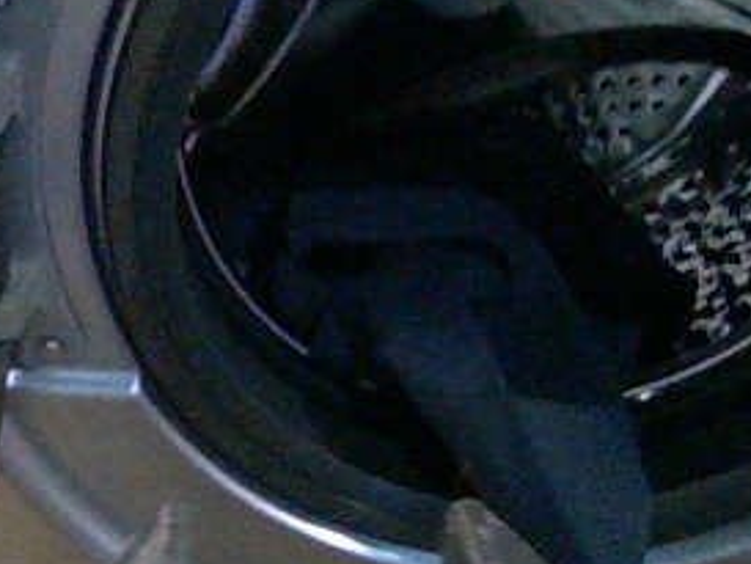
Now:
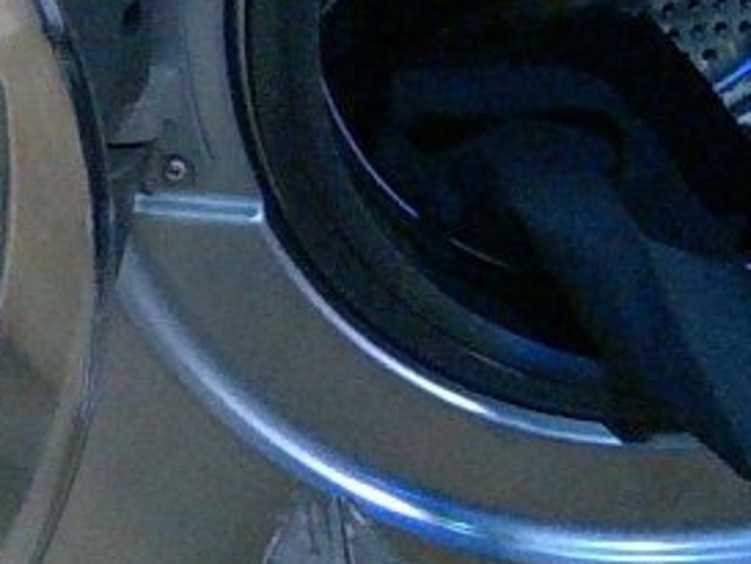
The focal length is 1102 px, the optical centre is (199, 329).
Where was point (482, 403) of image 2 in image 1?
[372, 545]
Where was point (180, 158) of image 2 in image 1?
[53, 339]
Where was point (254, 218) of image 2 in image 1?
[131, 390]
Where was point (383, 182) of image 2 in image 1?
[273, 324]
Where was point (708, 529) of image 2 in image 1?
out of view
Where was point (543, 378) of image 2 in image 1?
[429, 521]
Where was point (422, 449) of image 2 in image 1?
out of view
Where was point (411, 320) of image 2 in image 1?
[295, 473]
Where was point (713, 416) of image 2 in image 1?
out of view
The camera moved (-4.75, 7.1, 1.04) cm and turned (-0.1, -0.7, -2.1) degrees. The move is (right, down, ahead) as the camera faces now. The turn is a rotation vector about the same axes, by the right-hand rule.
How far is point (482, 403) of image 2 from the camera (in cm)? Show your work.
Same point in image 1: (372, 545)
Lens distortion: small
With the camera's turn undone = (372, 545) rotated by (0.1, 0.7, 2.1) degrees = (378, 550)
Disparity in y = 550 - 403 = 147 px
Pixels from centre = 550 - 329 = 221 px
Depth = (focal length × move down - pixels from centre × move ahead) / disparity = (1102 × 7.1 - 221 × 1.04) / 147 = (7824.2 - 229.84) / 147 = 7594.36 / 147 = 51.7 cm
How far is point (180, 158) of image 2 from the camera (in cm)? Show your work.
Same point in image 1: (53, 339)
Lens distortion: small
With the camera's turn undone = (53, 339) rotated by (0.1, 0.7, 2.1) degrees = (66, 332)
Disparity in y = 332 - 158 = 174 px
Pixels from centre = 332 - 329 = 3 px
Depth = (focal length × move down - pixels from centre × move ahead) / disparity = (1102 × 7.1 - 3 × 1.04) / 174 = (7824.2 - 3.12) / 174 = 7821.08 / 174 = 44.9 cm
